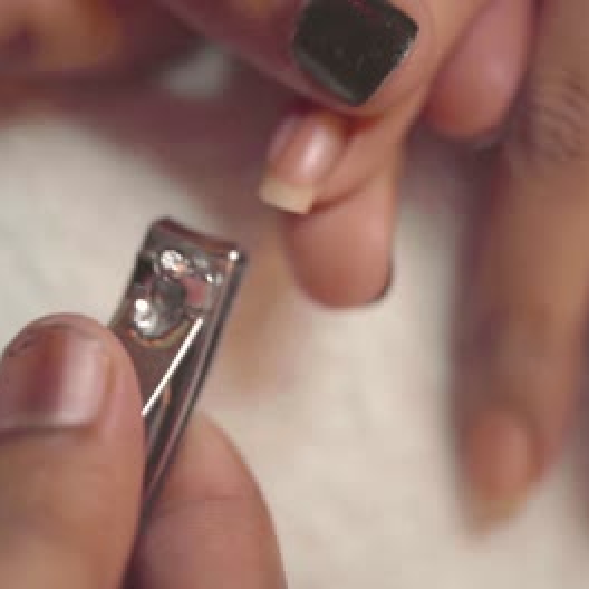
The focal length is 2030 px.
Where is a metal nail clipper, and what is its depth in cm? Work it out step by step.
Location: (175, 329)
Edge pixels: (148, 505), (190, 230)
Size in the image = √((190 - 148)² + (505 - 230)²) = 278 px
True size ≈ 3.3 cm
Depth = focal length × true size / size in the image = 2030 × 3.3 / 278 = 24.1 cm
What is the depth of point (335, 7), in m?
0.246
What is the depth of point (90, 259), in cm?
28.6
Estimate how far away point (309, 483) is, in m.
0.282
